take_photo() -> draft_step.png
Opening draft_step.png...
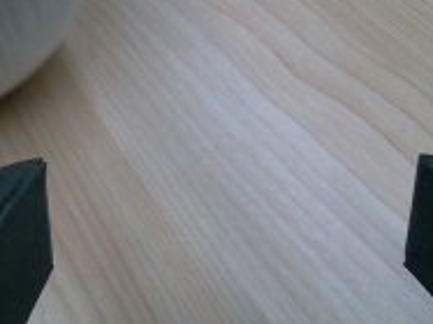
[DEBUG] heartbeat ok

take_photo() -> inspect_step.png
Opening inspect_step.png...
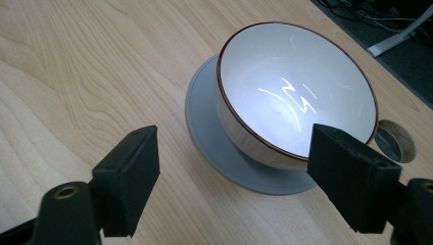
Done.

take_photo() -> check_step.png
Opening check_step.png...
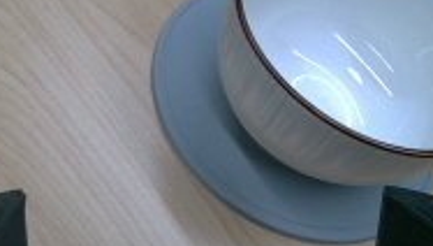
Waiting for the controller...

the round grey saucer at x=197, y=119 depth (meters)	0.241
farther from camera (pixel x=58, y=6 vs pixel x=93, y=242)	pixel x=58, y=6
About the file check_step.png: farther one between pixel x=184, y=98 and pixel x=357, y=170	pixel x=184, y=98
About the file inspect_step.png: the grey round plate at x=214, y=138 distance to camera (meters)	0.194
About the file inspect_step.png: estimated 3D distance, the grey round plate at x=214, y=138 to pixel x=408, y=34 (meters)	2.112
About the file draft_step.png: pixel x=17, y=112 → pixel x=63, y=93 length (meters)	0.017
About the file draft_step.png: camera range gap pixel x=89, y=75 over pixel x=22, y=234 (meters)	0.098
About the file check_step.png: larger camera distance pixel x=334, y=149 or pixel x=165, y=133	pixel x=165, y=133
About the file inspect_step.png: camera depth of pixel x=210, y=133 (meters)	0.195
